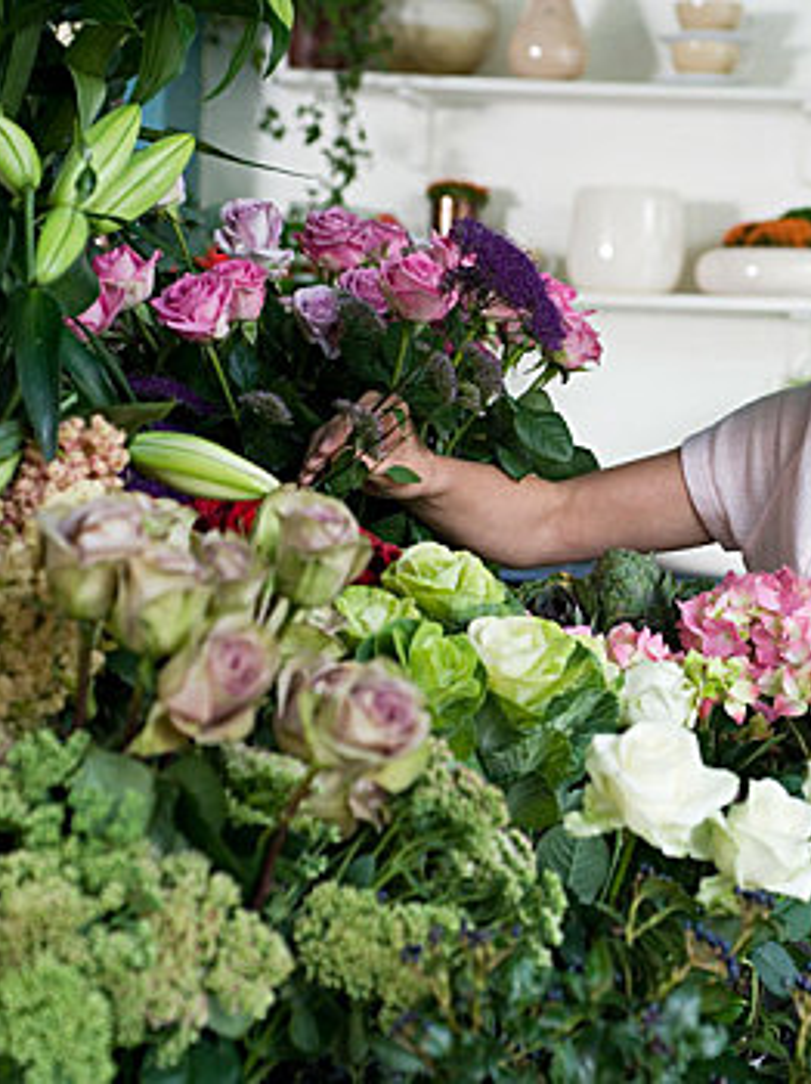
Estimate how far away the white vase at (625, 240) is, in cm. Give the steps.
Endpoints: (567, 241), (686, 241)
True span ≈ 25.0 cm
Apparent span = 686 - 567 = 119 px
Focal length ≈ 1710 px
Depth = focal length · true span / apparent span = 1710 · 25.0 / 119 = 359.2 cm
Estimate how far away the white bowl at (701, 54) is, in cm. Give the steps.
Endpoints: (665, 52), (741, 52)
True span ≈ 15.7 cm
Apparent span = 741 - 665 = 76 px
Depth = focal length · true span / apparent span = 1710 · 15.7 / 76 = 353.2 cm
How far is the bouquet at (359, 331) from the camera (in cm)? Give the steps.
Endpoints: (70, 324), (603, 351)
True span ≈ 35.1 cm
Apparent span = √((603 - 70)² + (351 - 324)²) = 534 px
Depth = focal length · true span / apparent span = 1710 · 35.1 / 534 = 112.4 cm
